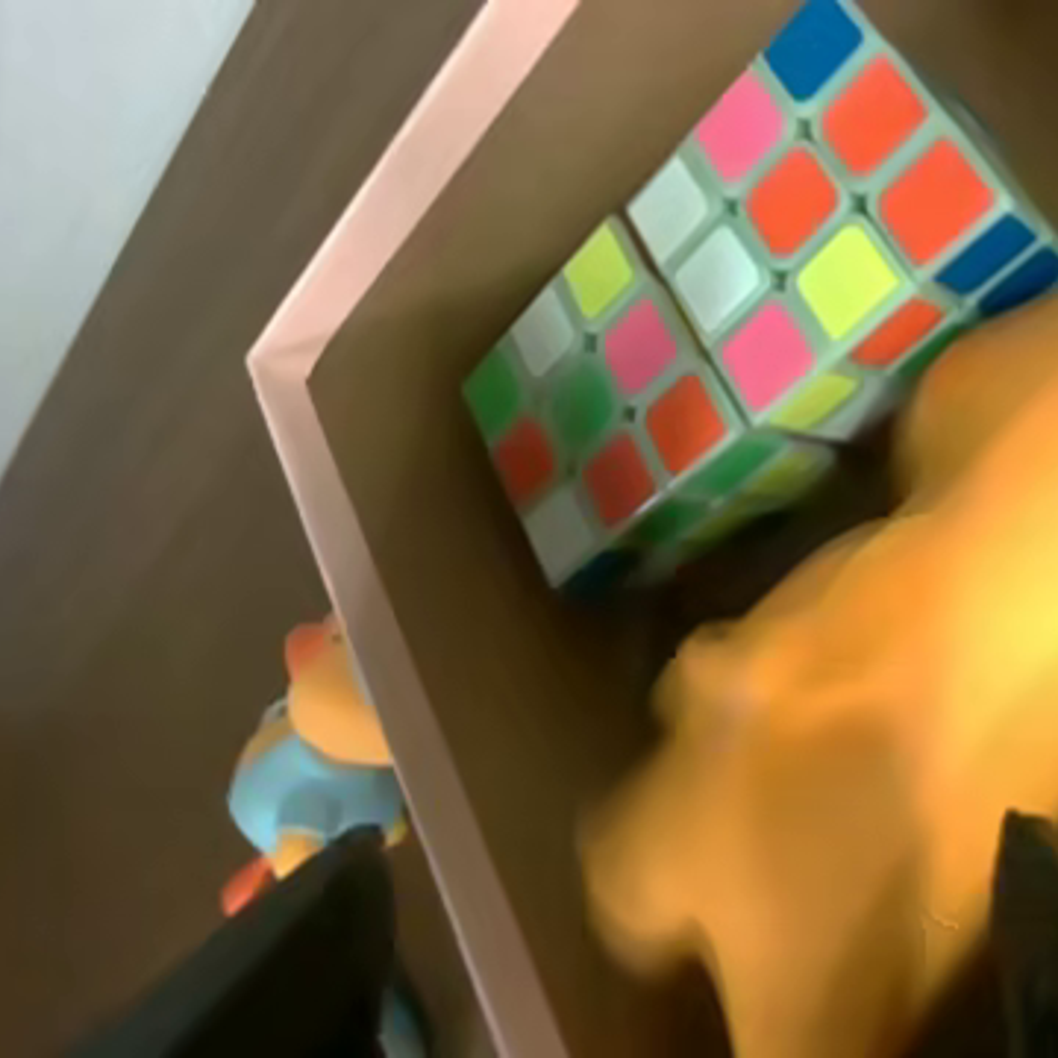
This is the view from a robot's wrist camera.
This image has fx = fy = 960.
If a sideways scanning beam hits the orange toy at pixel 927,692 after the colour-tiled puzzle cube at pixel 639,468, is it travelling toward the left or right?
right
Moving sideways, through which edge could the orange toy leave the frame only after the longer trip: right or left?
left
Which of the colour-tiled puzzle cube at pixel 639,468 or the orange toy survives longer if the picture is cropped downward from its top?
the orange toy
